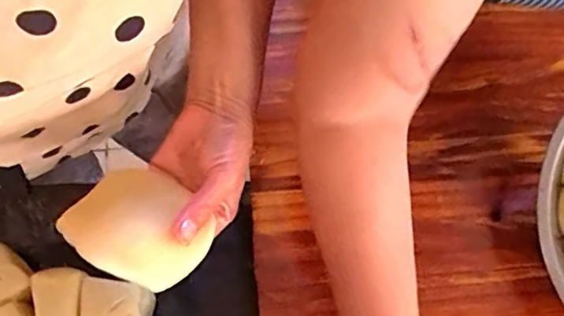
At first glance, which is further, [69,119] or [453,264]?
[453,264]

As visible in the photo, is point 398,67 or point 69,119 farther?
point 69,119

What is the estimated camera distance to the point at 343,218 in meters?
0.428

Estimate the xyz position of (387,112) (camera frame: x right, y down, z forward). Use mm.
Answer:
(73, -32, 400)

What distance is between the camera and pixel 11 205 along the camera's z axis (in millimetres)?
628

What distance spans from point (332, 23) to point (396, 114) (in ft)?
0.256

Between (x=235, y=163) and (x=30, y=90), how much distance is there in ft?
0.492

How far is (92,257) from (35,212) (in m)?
0.292

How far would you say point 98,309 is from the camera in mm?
544

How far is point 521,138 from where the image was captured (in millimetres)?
597

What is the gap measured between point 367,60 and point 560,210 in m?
0.278

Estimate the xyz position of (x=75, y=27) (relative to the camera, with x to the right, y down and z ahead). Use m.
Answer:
(-0.114, -0.072, 0.322)

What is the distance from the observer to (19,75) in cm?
32.7

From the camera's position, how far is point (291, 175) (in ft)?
1.923

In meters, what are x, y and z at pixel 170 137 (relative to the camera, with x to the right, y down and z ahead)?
(-0.088, -0.016, 0.458)

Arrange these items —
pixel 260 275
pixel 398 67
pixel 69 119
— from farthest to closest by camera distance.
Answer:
pixel 260 275, pixel 69 119, pixel 398 67

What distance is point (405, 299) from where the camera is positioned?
1.372 feet

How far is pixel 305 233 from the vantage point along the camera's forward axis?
22.23 inches

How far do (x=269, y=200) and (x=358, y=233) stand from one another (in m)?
0.173

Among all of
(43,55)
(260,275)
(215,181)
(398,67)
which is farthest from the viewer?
(260,275)

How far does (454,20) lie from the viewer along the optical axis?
0.345 meters

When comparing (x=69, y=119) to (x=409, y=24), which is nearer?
(x=409, y=24)

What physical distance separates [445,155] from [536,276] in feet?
0.475
